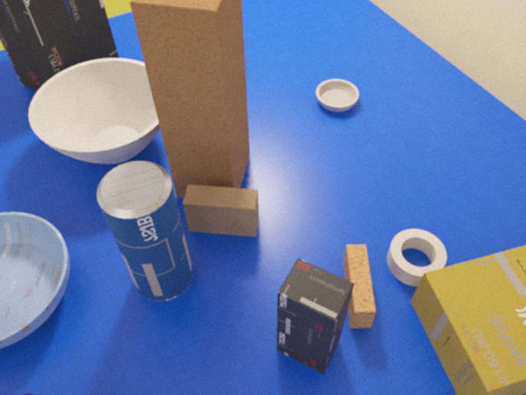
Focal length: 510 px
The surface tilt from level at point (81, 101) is 55 deg.
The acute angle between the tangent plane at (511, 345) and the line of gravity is 90 deg.
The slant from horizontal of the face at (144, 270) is 90 deg.
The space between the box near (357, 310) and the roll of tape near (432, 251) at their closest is 2.5 cm.
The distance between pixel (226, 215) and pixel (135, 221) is 13.0 cm.
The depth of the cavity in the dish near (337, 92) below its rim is 1.0 cm.
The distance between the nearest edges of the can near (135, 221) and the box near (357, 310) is 13.9 cm.
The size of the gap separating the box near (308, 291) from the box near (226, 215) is 9.1 cm.
